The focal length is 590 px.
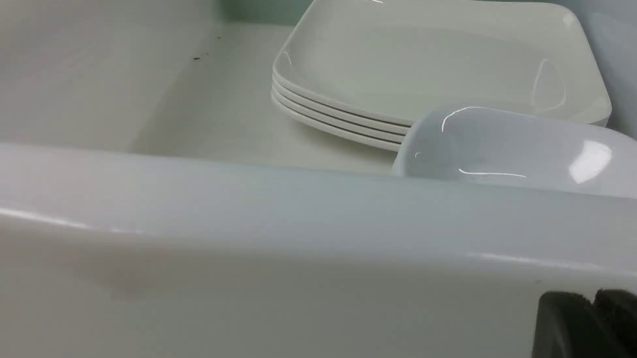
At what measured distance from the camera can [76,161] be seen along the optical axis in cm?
15.0

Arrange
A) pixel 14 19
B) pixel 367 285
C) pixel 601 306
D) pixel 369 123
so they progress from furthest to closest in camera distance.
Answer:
pixel 369 123, pixel 14 19, pixel 367 285, pixel 601 306

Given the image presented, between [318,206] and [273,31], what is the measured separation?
49.0 centimetres

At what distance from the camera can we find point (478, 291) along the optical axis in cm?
12.8

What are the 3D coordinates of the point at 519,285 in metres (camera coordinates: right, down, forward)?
(0.043, 0.023, 0.124)

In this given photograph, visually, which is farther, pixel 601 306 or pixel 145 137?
pixel 145 137

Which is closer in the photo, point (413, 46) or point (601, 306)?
point (601, 306)

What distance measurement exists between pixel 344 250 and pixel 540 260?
4.2cm

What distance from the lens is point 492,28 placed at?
0.511m

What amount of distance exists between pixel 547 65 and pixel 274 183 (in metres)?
0.379

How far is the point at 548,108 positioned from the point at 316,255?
32.0cm

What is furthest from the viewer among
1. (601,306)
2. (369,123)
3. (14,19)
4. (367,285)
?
(369,123)

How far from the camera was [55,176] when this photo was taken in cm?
14.7

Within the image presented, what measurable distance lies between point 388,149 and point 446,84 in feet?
0.302

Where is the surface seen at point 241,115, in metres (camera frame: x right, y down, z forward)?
(-0.060, -0.050, 0.467)

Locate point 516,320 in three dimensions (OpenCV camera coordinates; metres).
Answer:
(0.046, 0.033, 0.133)

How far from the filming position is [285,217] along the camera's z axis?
13.5cm

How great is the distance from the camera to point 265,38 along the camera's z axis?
0.588 meters

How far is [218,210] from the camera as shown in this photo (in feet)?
0.451

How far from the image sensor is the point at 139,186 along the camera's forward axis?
0.144 m

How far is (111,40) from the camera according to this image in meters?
0.395
